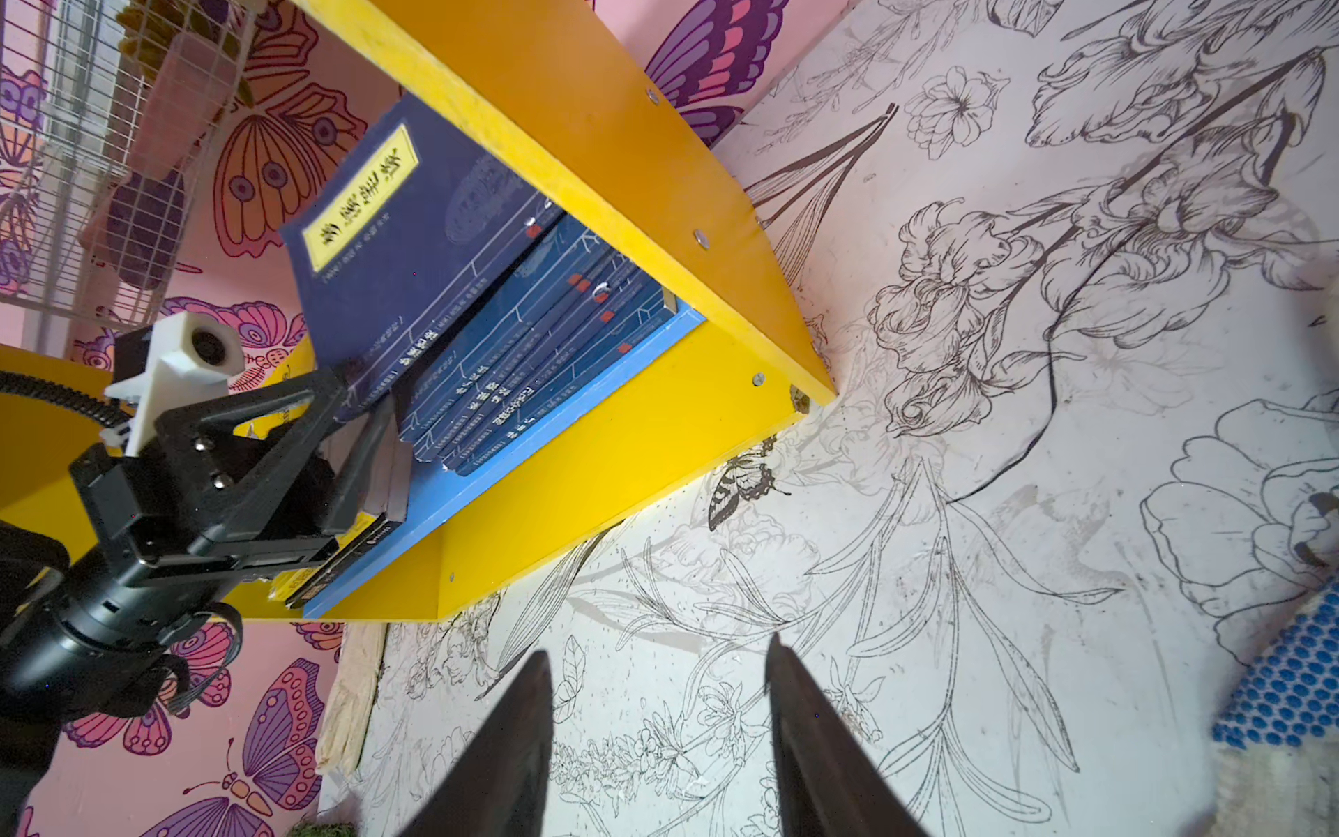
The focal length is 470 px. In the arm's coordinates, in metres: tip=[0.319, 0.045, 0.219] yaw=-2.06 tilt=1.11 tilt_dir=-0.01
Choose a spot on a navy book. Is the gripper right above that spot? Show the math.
Navy book: pixel (425, 216)
Where the gripper would land: (939, 659)
Gap right in the image ≈ -0.131 m
Gap up in the image ≈ 0.192 m
Image right, in the arm's axes = (cos(yaw), sin(yaw)) = (cos(-2.06), sin(-2.06)) = (-0.470, -0.883)
Image up, in the arm's axes = (-sin(yaw), cos(yaw)) = (0.883, -0.470)
Move = gap right × image right + gap up × image up = -0.131 × (-0.470, -0.883) + 0.192 × (0.883, -0.470) = (0.231, 0.025) m
New position = tip + move = (0.319, 0.045) + (0.231, 0.025) = (0.550, 0.070) m
Distance to move = √(0.231² + 0.025²) = 0.232 m
Lined up (within 0.02 m)? 0.232 ≥ 0.02, so no
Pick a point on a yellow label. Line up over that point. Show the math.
Yellow label: pixel (392, 164)
Where the gripper would land: (939, 659)
Gap right in the image ≈ -0.149 m
Gap up in the image ≈ 0.229 m
Image right, in the arm's axes = (cos(yaw), sin(yaw)) = (cos(-2.06), sin(-2.06)) = (-0.470, -0.883)
Image up, in the arm's axes = (-sin(yaw), cos(yaw)) = (0.883, -0.470)
Move = gap right × image right + gap up × image up = -0.149 × (-0.470, -0.883) + 0.229 × (0.883, -0.470) = (0.272, 0.024) m
New position = tip + move = (0.319, 0.045) + (0.272, 0.024) = (0.591, 0.069) m
Distance to move = √(0.272² + 0.024²) = 0.273 m
Lined up to begin with (within 0.02 m)? 0.273 ≥ 0.02, so no
